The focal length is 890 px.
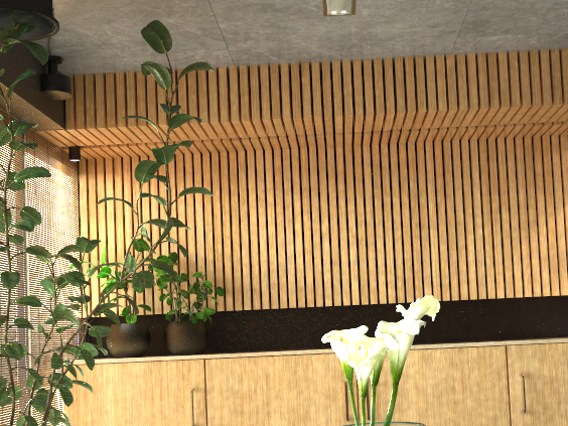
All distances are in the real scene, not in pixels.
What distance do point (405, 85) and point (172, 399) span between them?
10.3 ft

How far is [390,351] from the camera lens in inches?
80.2

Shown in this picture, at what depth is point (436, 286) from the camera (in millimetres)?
7815

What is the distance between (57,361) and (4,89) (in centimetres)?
184

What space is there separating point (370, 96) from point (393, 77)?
385 millimetres

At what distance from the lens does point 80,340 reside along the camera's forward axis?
7899mm

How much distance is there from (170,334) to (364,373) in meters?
5.61

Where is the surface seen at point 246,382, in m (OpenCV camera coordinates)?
(-0.31, 1.38, 7.22)

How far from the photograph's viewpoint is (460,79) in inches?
271

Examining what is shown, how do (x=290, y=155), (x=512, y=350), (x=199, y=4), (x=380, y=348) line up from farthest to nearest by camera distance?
(x=290, y=155), (x=512, y=350), (x=199, y=4), (x=380, y=348)

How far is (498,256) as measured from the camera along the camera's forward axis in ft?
25.6

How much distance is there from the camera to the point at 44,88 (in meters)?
6.54

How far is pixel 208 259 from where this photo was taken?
26.2 ft

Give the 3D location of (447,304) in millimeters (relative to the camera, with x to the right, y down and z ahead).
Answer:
(1479, 827, 7986)

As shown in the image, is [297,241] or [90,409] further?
[297,241]

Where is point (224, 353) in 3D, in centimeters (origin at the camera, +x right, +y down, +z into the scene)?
(-49, 115, 725)

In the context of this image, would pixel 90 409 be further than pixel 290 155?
No

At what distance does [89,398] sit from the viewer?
728 cm

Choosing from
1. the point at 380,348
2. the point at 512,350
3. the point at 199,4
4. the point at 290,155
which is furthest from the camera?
the point at 290,155

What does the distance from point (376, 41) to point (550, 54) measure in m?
1.42

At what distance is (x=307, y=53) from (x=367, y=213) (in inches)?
68.8

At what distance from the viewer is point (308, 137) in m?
7.62

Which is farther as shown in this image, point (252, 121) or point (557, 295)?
point (557, 295)
